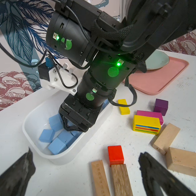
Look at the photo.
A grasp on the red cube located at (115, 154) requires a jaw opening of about 3 centimeters.
